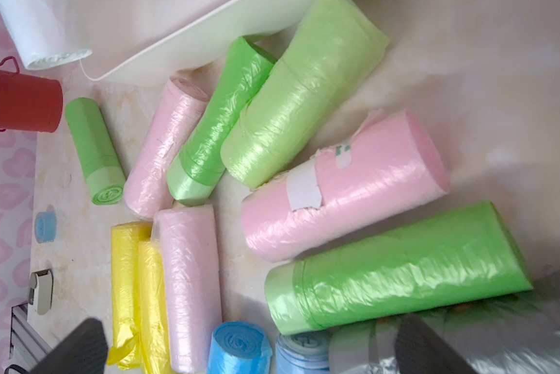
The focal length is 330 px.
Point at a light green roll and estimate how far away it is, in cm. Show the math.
Position in the image: (101, 168)
Opposite edges: (77, 98), (113, 203)
Apparent size = sqrt((113 - 77)^2 + (203 - 98)^2) = 111 px
Actual size: about 14.7 cm
Depth = focal length * actual size / apparent size = 330 * 14.7 / 111 = 43.7 cm
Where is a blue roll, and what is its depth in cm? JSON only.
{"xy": [240, 348], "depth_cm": 26.2}
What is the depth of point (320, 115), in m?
0.222
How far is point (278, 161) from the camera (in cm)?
24.0
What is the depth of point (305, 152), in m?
0.260
